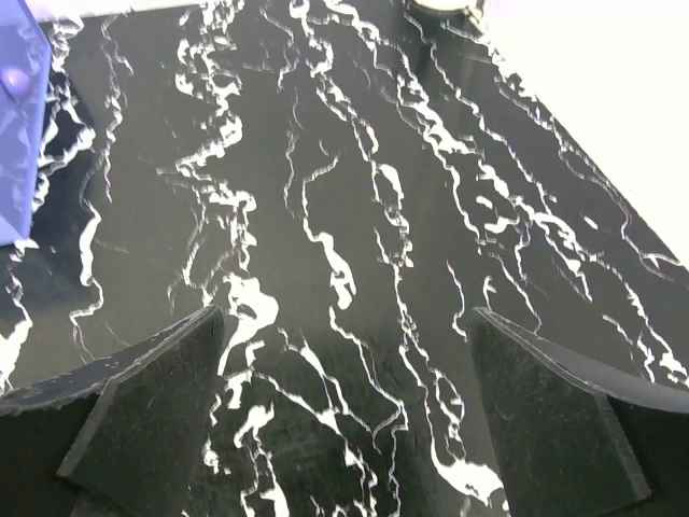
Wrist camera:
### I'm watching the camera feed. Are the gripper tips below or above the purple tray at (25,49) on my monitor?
below

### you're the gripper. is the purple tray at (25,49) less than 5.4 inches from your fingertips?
no

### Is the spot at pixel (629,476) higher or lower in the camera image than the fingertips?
lower

